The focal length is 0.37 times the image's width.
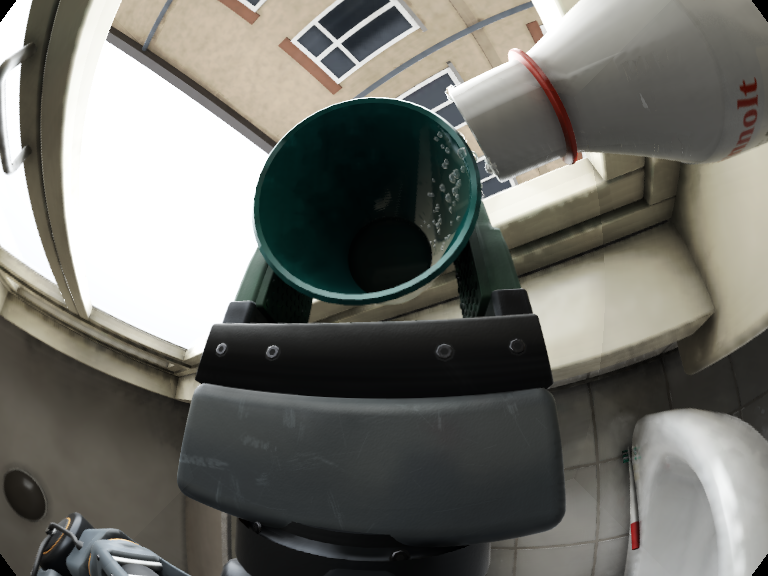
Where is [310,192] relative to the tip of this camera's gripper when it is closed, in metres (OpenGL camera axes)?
(-0.031, 0.016, 0.013)

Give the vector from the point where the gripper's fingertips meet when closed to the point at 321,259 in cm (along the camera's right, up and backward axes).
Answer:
(-2.8, -1.2, -0.3)

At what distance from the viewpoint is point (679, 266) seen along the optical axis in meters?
0.172

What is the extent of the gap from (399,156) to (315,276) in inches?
2.49

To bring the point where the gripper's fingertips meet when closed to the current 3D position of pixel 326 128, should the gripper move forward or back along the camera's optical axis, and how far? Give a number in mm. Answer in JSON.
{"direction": "back", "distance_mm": 35}

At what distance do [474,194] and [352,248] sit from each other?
114mm

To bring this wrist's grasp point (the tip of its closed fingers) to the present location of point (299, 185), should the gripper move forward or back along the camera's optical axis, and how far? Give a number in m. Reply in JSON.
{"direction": "back", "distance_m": 0.022}

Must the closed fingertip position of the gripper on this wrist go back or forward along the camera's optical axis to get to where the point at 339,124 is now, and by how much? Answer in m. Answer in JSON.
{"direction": "back", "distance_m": 0.035}

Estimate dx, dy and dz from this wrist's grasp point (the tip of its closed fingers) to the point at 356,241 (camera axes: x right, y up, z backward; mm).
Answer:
(-16, 4, -51)

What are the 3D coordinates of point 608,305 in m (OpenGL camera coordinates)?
(0.224, -0.017, -0.218)

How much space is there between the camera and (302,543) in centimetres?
3.7

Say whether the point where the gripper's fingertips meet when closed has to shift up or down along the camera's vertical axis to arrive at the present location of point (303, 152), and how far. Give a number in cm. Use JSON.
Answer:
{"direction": "up", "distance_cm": 2.6}

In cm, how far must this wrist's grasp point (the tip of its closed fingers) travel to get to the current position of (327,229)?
3.2

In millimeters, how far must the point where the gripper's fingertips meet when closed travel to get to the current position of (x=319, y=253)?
31

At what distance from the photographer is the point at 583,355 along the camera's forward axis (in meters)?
0.218

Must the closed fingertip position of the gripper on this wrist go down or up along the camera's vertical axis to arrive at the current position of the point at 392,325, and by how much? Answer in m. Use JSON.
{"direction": "down", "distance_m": 0.035}

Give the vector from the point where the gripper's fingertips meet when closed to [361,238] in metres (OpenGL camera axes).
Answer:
(-0.013, 0.006, -0.051)

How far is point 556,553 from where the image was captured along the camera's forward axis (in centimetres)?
25.8

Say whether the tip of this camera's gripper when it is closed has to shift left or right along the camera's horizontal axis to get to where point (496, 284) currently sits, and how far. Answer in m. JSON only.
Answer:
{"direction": "right", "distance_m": 0.035}

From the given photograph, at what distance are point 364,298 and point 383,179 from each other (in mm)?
84
